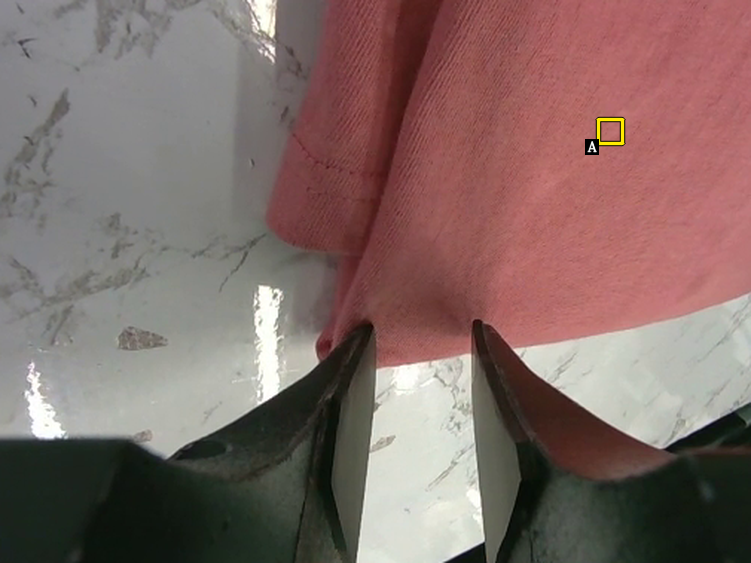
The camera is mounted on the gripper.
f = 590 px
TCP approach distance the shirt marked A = 0.032 metres
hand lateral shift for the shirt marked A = right: 0.045 metres
